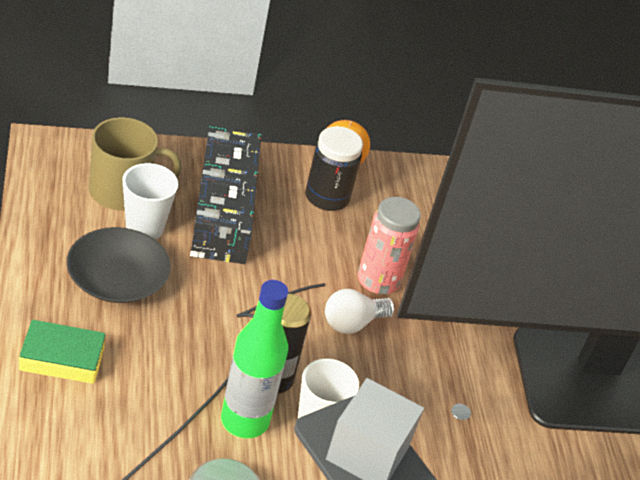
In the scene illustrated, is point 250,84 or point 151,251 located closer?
point 151,251

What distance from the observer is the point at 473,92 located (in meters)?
1.32

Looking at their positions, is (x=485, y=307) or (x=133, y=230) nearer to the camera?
(x=485, y=307)

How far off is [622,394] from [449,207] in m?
0.42

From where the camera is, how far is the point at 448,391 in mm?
1622

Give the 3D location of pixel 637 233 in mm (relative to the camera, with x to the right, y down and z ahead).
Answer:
(372, -8, 1479)

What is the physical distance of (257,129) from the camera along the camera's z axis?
126.42 inches

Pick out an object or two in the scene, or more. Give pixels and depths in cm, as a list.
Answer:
- mug [121,145]: 177.6 cm
- coin [461,412]: 159.8 cm

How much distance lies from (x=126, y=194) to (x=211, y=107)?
160.4 cm

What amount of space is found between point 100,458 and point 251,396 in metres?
0.19

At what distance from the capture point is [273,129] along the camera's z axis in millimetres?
3222

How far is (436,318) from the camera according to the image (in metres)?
1.56

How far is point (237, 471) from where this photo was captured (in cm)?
143.4

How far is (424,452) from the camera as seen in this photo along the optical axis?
1.54 meters

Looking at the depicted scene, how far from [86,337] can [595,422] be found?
653 millimetres

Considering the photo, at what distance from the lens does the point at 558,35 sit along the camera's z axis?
377.6 centimetres

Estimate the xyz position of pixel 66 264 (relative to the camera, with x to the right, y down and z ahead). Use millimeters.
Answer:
(-325, 31, 1618)

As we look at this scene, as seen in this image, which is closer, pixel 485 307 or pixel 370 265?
pixel 485 307
